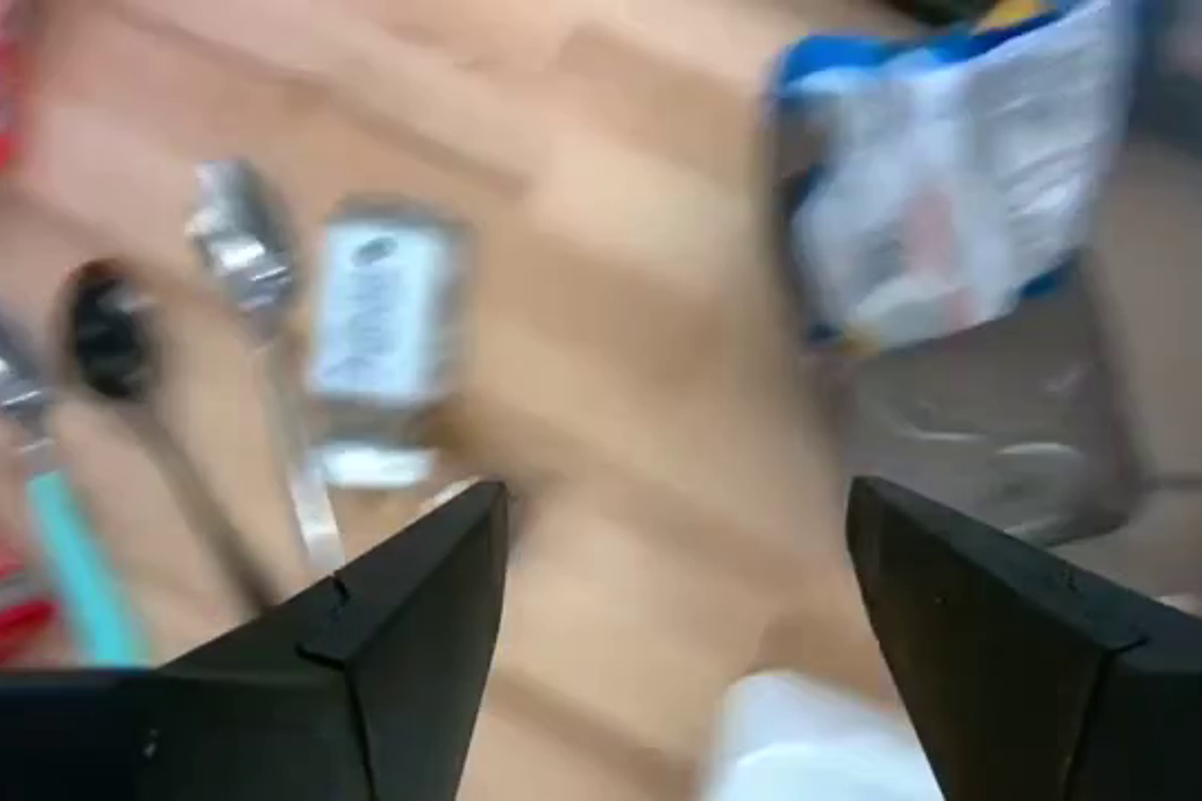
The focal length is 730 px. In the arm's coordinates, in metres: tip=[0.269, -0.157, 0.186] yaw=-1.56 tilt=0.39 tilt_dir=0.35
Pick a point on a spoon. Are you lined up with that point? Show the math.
Spoon: pixel (107, 303)
Where the gripper would land: (717, 446)
Offset right in the picture ≈ -0.263 m
Offset up in the picture ≈ 0.061 m
Picture right, in the arm's axes = (cos(yaw), sin(yaw)) = (cos(-1.56), sin(-1.56)) = (0.011, -1.000)
Picture up, in the arm's axes = (-sin(yaw), cos(yaw)) = (1.000, 0.011)
Move = offset right × picture right + offset up × picture up = -0.263 × (0.011, -1.000) + 0.061 × (1.000, 0.011) = (0.058, 0.264) m
Goal = tip + move = (0.269, -0.157) + (0.058, 0.264) = (0.327, 0.107) m
Distance to move = √(0.058² + 0.264²) = 0.270 m
Lined up (within 0.02 m)? 0.270 ≥ 0.02, so no
